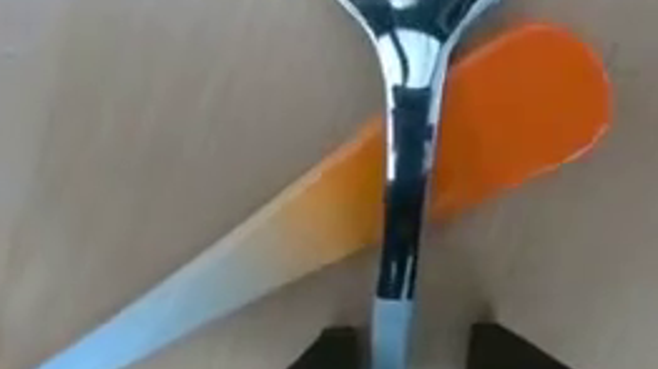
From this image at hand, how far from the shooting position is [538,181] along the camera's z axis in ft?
0.341

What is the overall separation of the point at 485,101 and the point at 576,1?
1.5 centimetres

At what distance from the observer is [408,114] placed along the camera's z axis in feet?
0.319

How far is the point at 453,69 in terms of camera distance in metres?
0.098

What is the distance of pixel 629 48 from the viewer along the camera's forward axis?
0.097m

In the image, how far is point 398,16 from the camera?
0.093 m

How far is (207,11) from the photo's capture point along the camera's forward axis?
10.1 centimetres

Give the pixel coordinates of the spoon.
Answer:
(121, 327)

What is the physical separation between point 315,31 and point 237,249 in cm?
3.1

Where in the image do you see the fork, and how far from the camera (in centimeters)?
(395, 89), 9.6 centimeters

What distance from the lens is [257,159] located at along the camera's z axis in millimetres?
107

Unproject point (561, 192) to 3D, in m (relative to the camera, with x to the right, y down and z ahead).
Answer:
(0.030, 0.001, 0.104)

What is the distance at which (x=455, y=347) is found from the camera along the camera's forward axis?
4.47 inches

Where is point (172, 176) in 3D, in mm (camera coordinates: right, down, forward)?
(-21, -1, 107)

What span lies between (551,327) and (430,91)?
3.9 cm

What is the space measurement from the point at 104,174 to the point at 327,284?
3.3 centimetres
